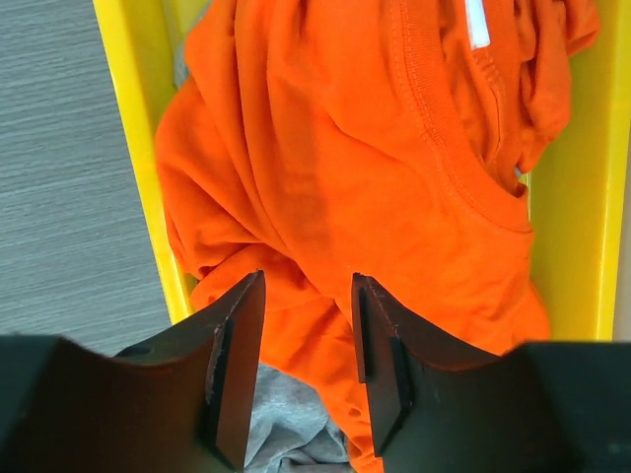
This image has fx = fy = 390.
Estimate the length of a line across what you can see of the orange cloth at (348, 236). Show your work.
Real size: about 19.5 cm
Endpoints: (170, 236), (532, 236)
Size in pixels = 532 - 170 = 362 px
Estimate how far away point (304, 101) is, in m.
0.16
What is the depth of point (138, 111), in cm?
17.0
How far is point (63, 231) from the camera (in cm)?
24.1
